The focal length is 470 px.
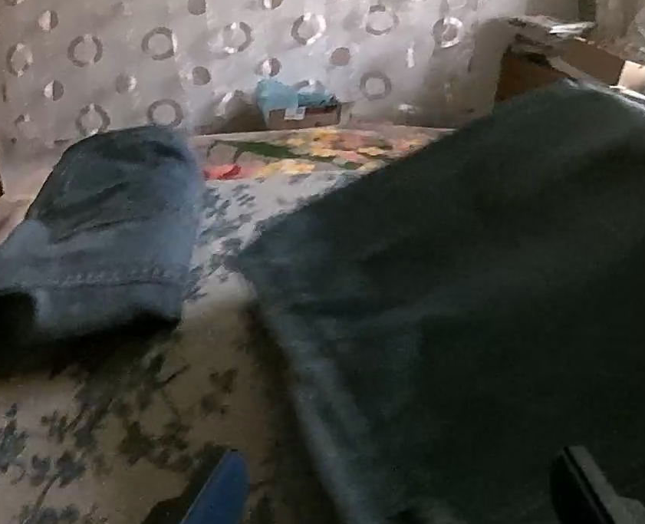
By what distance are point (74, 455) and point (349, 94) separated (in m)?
2.028

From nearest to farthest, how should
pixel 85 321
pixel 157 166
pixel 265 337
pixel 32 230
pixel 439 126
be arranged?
pixel 85 321
pixel 265 337
pixel 32 230
pixel 157 166
pixel 439 126

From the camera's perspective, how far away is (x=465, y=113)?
216.0cm

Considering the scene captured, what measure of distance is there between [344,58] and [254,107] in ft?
1.446

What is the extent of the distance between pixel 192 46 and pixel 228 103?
1.004 feet

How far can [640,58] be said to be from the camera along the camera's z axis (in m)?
1.493

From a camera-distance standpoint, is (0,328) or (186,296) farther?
(186,296)

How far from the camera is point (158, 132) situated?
0.429 meters

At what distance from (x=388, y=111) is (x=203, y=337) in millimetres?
1990

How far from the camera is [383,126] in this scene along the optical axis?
1508 millimetres

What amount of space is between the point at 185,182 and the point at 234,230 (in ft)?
0.193

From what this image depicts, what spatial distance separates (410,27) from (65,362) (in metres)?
2.044

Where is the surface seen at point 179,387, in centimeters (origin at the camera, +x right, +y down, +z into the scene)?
(-8.1, 6.7, 25.0)

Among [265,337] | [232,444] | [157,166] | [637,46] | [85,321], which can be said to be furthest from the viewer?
[637,46]

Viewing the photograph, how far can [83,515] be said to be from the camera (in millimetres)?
181

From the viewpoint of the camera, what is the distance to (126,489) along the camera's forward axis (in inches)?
7.67

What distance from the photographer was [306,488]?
0.654ft

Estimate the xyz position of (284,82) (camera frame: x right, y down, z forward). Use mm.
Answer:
(-184, -783, 1967)

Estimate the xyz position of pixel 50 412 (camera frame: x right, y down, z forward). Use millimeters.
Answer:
(-160, 78, 231)

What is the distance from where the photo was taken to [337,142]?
1.355m

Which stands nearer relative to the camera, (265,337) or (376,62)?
(265,337)

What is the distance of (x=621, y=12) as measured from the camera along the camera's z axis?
5.405ft
